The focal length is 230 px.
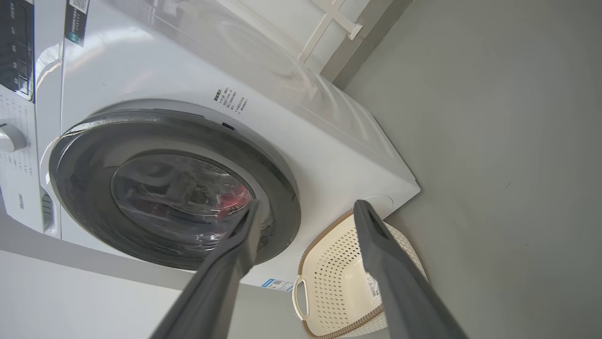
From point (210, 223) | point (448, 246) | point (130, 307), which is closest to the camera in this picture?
point (448, 246)

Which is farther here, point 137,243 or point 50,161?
point 137,243

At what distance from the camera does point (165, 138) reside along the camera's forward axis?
14.28 inches

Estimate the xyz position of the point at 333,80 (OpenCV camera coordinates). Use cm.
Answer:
(16.5, -55.8, 116.7)

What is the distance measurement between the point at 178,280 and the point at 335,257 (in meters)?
1.85

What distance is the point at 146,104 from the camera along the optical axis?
1.130ft

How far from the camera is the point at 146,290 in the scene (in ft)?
5.74

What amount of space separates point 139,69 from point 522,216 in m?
0.67

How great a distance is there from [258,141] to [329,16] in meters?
1.06

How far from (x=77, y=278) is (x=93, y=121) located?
190.3cm

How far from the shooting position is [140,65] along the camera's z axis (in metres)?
0.32

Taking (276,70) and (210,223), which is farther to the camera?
(210,223)

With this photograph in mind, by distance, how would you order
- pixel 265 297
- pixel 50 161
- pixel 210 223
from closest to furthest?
pixel 50 161 → pixel 210 223 → pixel 265 297

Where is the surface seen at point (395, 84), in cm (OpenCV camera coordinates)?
(35.1, -38.9, 84.1)

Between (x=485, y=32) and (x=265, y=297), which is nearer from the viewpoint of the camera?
(x=485, y=32)

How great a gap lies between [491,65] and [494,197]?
13.71 inches

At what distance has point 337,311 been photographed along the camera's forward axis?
2.042ft

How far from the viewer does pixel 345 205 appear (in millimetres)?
563

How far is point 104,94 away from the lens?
347mm

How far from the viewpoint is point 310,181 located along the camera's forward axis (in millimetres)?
501

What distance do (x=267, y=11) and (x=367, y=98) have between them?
681 mm

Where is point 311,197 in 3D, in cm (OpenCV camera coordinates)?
(2.5, 1.8, 53.4)

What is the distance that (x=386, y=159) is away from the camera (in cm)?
54.8
